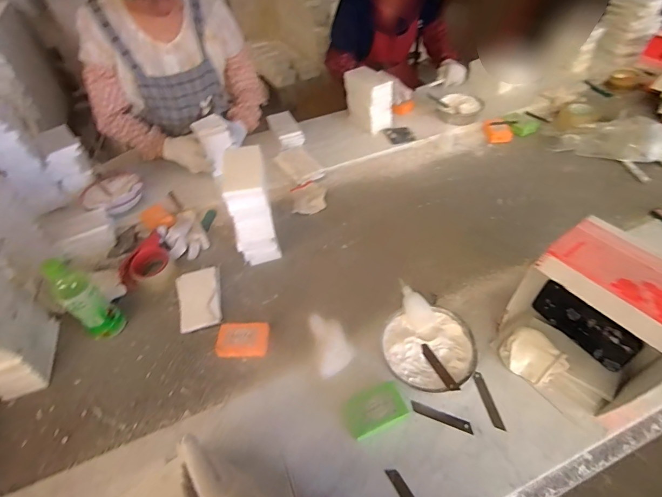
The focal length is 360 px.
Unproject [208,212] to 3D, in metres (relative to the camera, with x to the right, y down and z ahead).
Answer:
(-0.335, -0.098, 0.982)

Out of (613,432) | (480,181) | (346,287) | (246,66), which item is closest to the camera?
(613,432)

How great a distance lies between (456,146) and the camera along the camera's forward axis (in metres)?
1.099

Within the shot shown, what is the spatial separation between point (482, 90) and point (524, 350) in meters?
1.088

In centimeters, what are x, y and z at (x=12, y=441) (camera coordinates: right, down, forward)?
(-55.6, 33.7, 62.6)

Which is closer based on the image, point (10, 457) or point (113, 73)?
point (10, 457)

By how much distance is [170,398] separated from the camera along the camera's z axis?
2.159 feet

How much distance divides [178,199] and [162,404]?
59.0cm

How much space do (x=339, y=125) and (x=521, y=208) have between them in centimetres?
63.6

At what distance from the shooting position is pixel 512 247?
2.681 ft

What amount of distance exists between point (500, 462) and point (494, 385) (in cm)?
11.9

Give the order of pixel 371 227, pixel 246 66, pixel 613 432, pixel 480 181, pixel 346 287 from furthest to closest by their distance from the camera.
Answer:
pixel 246 66 > pixel 480 181 > pixel 371 227 > pixel 346 287 > pixel 613 432

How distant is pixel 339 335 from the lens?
671 mm

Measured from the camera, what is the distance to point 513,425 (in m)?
0.581

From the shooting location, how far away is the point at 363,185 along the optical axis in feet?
3.372

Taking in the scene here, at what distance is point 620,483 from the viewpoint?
1.208 metres

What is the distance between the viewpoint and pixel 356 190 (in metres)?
1.011

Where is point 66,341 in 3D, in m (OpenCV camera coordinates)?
(-0.558, 0.197, 0.757)

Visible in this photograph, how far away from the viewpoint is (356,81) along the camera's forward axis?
3.883ft

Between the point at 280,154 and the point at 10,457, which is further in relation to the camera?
the point at 280,154

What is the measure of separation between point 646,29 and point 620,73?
230 mm

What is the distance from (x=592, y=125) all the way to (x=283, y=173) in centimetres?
95.8

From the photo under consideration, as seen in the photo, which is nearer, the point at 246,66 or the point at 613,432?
the point at 613,432
